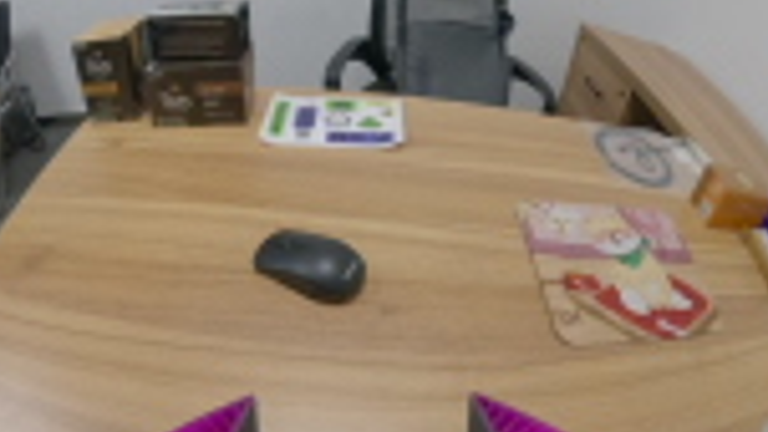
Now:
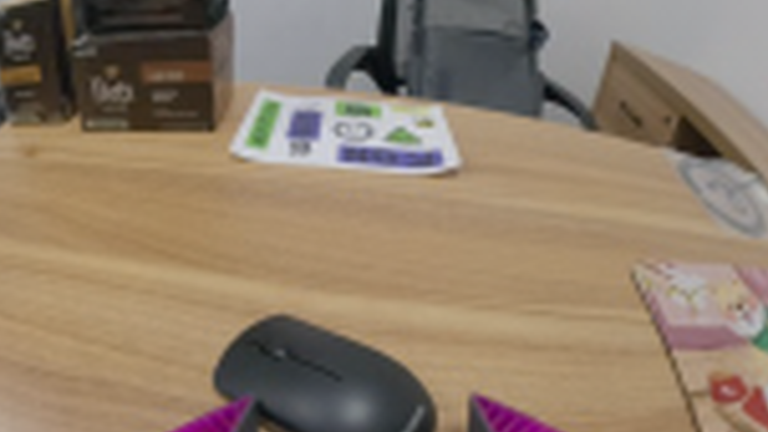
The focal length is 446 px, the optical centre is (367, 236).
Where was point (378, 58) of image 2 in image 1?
[371, 47]
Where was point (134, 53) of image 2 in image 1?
[190, 76]
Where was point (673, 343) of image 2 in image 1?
[536, 249]
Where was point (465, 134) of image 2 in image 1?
[414, 119]
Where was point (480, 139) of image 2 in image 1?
[425, 122]
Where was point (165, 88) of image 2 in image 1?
[211, 99]
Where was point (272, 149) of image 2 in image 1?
[284, 135]
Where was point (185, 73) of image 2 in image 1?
[225, 88]
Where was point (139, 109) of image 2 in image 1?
[194, 112]
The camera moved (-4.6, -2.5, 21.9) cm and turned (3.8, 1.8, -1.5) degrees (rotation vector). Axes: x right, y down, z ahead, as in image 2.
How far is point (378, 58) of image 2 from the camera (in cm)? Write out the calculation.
Same point in image 1: (371, 47)
Lens distortion: too large to triangulate
Depth ≈ 107.7 cm
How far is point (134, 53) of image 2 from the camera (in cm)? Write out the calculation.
Same point in image 1: (190, 76)
Lens distortion: too large to triangulate
Depth ≈ 32.9 cm
